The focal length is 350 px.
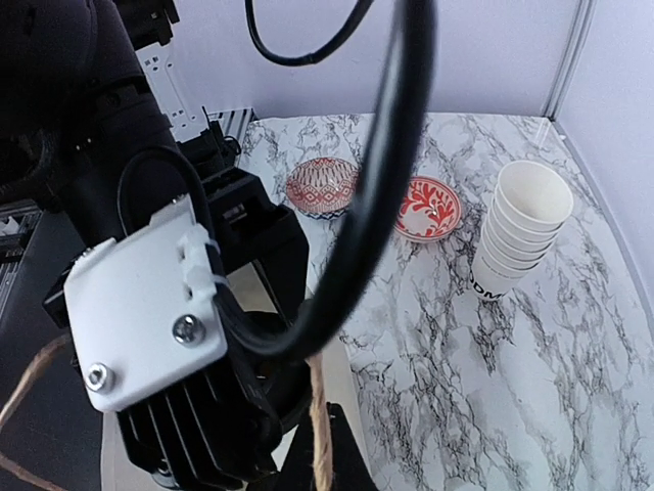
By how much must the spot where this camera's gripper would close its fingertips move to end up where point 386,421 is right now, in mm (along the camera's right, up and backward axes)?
(81, -163, -290)

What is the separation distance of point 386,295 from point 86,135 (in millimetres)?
430

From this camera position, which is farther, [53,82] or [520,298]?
[520,298]

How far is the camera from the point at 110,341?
0.071 metres

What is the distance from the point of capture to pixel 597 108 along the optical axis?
0.533 meters

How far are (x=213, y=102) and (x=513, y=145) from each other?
671 millimetres

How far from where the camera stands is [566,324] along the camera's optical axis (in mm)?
420

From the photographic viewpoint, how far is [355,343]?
44.5 centimetres

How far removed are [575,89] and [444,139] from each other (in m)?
0.361

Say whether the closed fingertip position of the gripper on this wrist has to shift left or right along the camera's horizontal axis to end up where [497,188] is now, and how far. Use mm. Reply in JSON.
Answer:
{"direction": "right", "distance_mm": 180}

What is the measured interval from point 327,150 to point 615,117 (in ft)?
1.928

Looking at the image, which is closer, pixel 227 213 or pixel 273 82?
pixel 227 213

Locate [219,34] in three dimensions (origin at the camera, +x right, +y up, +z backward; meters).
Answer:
(-0.203, 0.424, -0.612)

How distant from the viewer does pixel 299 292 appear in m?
0.155

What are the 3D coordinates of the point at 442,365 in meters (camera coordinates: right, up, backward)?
(0.159, -0.157, -0.415)

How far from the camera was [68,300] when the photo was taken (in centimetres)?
8.3

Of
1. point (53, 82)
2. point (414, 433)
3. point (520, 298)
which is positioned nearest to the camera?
point (53, 82)

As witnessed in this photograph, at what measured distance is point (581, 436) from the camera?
0.328 m

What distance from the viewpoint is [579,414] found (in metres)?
0.345

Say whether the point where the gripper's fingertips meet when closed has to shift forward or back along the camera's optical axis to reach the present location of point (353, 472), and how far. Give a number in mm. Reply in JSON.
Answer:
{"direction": "back", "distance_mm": 32}

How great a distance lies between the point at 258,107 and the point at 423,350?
626 millimetres

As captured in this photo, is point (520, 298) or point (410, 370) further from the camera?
point (520, 298)

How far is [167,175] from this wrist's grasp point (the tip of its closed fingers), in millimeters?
99

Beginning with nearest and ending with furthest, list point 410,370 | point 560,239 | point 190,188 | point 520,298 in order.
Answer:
point 190,188, point 410,370, point 520,298, point 560,239

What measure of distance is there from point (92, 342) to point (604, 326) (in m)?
0.604

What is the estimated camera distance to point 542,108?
28.28 inches

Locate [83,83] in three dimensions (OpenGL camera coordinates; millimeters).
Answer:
(-77, 52, -90)
